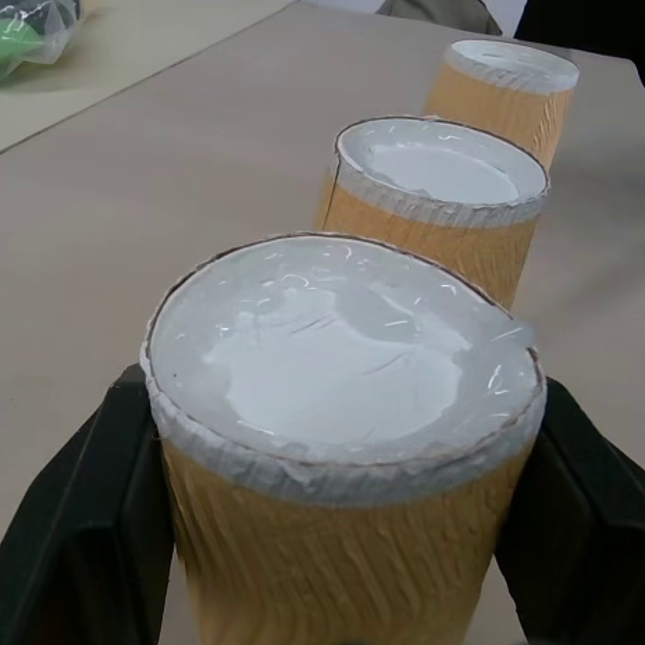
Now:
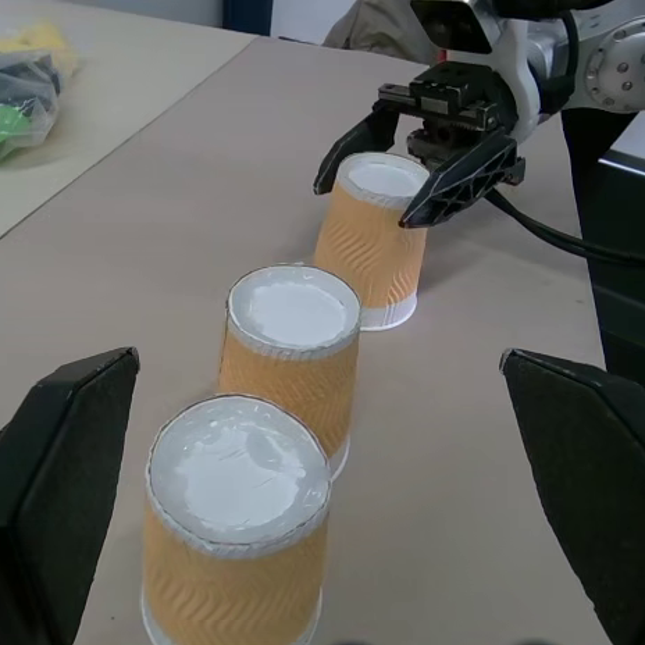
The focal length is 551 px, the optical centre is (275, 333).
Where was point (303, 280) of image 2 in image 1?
[441, 137]
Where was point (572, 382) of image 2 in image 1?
on the gripper
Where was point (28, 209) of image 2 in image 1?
[34, 128]
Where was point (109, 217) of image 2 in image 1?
[133, 141]
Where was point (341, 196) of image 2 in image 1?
[449, 80]
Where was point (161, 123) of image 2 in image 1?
[194, 62]
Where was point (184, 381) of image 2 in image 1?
hidden
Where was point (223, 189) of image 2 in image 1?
[269, 124]
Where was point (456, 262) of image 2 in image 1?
[562, 209]
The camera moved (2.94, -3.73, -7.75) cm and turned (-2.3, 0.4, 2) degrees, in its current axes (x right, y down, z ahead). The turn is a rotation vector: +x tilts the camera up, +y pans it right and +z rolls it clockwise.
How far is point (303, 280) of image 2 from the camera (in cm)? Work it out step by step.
Match in image 1: (441, 137)
Lens distortion: small
With the camera's turn undone = (441, 137) rotated by (2.3, -0.4, -2) degrees = (432, 106)
Shift in y = 106 - 280 = -174 px
Pixels from centre = 106 - 333 = -227 px
Depth = (focal length * move down - pixels from centre * move ahead) / shift = (551 * (-3.73) - (-227) * (-7.75)) / (-174) = (-2055.23 - 1759.25) / (-174) = -3814.48 / (-174) = 21.9 cm
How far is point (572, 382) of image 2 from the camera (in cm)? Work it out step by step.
Match in image 1: it moves with the camera, so can't triangulate
Depth ≈ 8.1 cm
